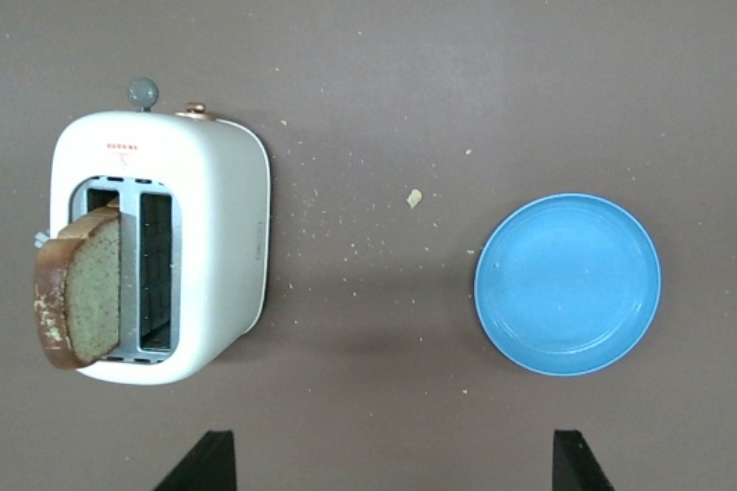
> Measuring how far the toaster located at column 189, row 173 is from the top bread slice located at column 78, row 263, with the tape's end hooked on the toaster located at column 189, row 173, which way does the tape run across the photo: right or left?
Left.
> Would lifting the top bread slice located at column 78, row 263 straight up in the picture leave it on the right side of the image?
No.
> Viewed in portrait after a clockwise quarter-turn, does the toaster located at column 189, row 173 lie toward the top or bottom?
Top.
